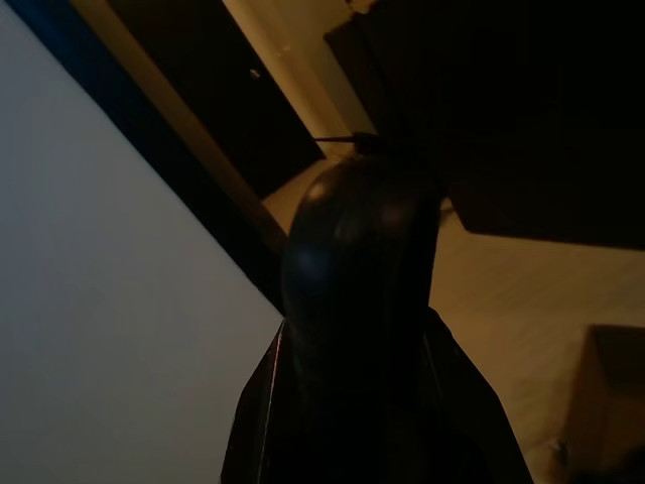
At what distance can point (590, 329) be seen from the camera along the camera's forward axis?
89.3cm

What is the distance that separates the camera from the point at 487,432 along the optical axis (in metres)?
0.07

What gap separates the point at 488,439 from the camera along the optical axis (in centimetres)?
6.7

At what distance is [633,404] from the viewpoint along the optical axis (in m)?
0.80

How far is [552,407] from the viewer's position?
84.8 centimetres

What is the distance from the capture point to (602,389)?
0.80m

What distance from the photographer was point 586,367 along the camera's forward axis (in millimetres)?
855
